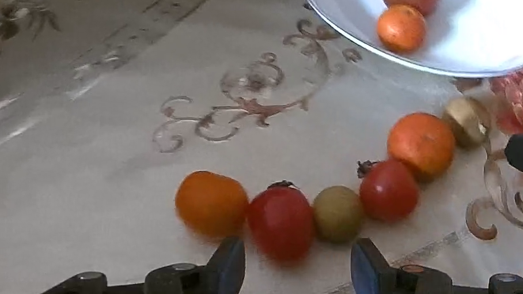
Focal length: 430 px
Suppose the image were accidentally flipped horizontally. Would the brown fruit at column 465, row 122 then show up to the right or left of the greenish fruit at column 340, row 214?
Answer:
Left.
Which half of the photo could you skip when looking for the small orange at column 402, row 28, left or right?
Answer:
Left.
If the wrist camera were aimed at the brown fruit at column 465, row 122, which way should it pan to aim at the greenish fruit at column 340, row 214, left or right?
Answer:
Left.
